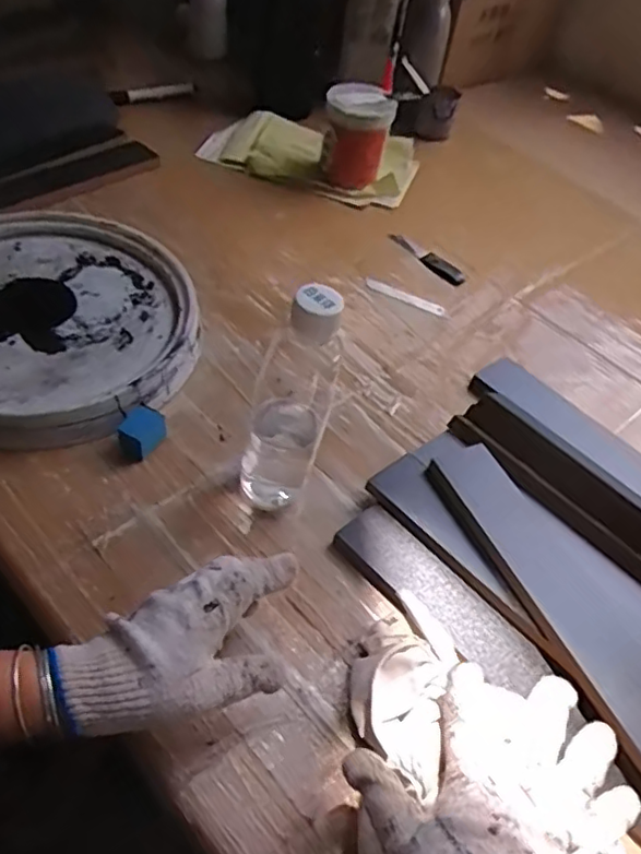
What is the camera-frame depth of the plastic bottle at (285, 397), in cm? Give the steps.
Edges: (322, 283), (264, 512)
Actual span parallel to the image plane ≈ 17.0 cm
Span in the image = √((322 − 264)² + (512 − 283)²) = 236 px
Focal length ≈ 660 px
Depth = focal length × actual span / span in the image = 660 × 17.0 / 236 = 47.5 cm
